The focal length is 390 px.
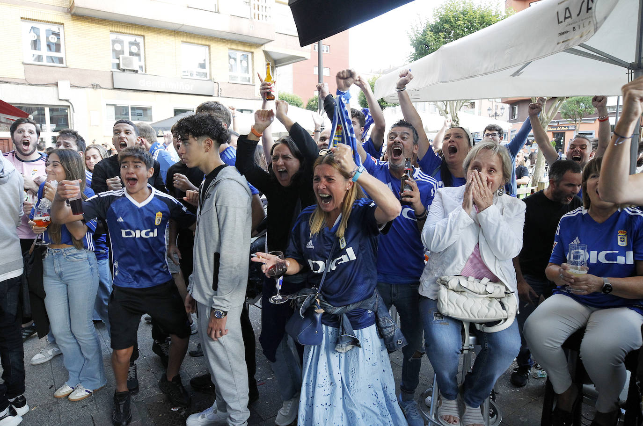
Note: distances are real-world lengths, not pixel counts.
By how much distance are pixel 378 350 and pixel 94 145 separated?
4.72 meters

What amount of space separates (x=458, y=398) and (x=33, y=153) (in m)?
5.08

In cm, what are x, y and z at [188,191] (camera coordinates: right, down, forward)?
(-111, -18, 326)

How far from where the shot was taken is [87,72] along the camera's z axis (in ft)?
53.9

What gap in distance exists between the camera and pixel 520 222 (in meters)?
2.57

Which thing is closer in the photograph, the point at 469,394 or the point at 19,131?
the point at 469,394

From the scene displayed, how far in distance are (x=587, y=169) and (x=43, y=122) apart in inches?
746

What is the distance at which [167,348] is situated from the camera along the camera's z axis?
3734 millimetres

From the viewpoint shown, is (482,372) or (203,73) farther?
(203,73)

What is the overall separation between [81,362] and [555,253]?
3.86 meters

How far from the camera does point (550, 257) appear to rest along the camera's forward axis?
293 centimetres

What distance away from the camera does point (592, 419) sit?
115 inches

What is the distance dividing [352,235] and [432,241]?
53cm

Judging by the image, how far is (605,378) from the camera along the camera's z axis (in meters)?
2.31

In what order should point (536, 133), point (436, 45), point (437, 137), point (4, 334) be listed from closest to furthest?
point (4, 334) < point (536, 133) < point (437, 137) < point (436, 45)

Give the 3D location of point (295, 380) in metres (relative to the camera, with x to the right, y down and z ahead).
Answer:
(-0.19, 1.26, 2.94)

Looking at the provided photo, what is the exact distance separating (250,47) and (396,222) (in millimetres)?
20143

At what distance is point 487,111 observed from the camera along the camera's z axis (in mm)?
49031

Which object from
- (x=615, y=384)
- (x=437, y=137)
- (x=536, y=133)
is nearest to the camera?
(x=615, y=384)

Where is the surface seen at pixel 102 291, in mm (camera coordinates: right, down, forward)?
(-2155, 768, 3857)

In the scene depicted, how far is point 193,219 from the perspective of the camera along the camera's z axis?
327 centimetres

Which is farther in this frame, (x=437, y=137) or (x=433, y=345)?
(x=437, y=137)

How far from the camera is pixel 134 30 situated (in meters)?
17.4
